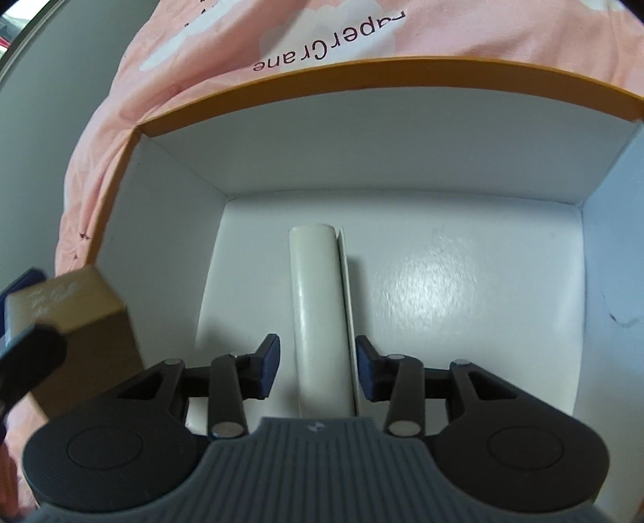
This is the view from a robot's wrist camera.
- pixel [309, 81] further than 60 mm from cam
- Yes.
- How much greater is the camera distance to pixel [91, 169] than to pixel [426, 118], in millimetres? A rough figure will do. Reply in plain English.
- Pixel [91, 169] is farther by 203 mm.
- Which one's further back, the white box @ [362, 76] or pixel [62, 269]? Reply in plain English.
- I'd go with pixel [62, 269].
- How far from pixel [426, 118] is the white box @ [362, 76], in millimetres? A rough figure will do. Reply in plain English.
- Best guess: 36 mm.
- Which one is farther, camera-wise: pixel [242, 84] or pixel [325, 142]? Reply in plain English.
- I'd go with pixel [325, 142].
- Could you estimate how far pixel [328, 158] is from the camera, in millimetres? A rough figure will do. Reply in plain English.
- Pixel [328, 158] sits about 173 mm away.
